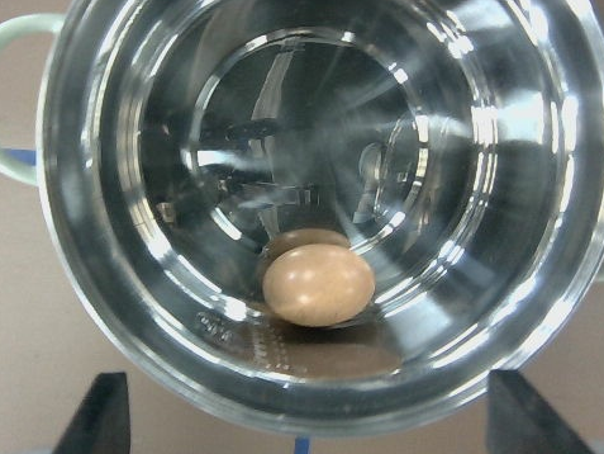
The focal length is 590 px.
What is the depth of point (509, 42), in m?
0.27
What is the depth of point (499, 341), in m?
0.26
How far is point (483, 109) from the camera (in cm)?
31.1
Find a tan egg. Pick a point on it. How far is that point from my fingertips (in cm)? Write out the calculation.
Where the fingertips would meet: pixel (303, 383), depth: about 16.0 cm
Tan egg: pixel (318, 285), depth: about 30.2 cm
Ahead = object depth - fingertip depth = 30.2 - 16.0 = 14.2 cm
Right of the fingertips: about 1.8 cm
Down from the fingertips: about 0.1 cm
Total distance = sqrt(ahead^2 + right^2 + down^2) = sqrt(14.2^2 + 1.8^2 + 0.1^2) = 14.3 cm
